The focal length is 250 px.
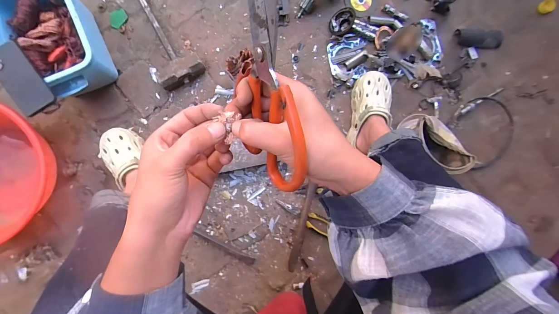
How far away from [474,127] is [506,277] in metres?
0.64

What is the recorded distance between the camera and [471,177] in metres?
0.75

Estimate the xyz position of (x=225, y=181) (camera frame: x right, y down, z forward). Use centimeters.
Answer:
(-15.5, 7.1, 73.0)

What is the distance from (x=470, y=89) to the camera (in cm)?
71.7

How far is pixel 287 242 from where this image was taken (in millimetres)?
753

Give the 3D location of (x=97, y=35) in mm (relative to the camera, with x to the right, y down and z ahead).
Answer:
(-480, -320, 669)

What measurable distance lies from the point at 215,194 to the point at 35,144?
429mm

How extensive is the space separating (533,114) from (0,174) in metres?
1.47

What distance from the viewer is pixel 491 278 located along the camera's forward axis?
0.745 feet

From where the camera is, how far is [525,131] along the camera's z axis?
725mm

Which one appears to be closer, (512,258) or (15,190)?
(512,258)

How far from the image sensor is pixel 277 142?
0.20 meters

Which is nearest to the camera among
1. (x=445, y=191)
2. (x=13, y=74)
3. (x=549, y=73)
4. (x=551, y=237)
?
(x=445, y=191)

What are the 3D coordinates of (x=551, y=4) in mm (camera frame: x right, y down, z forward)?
(717, -403, 670)

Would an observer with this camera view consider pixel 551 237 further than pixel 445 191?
Yes

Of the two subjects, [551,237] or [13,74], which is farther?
[551,237]

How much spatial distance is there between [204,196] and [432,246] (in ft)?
0.68

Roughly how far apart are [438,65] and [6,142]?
3.997 ft

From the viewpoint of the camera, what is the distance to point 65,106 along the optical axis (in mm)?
700

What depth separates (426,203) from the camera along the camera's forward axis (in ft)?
0.72

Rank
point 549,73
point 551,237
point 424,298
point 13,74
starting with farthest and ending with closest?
point 551,237 → point 549,73 → point 13,74 → point 424,298

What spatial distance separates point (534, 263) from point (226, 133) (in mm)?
319

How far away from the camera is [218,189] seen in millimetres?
733
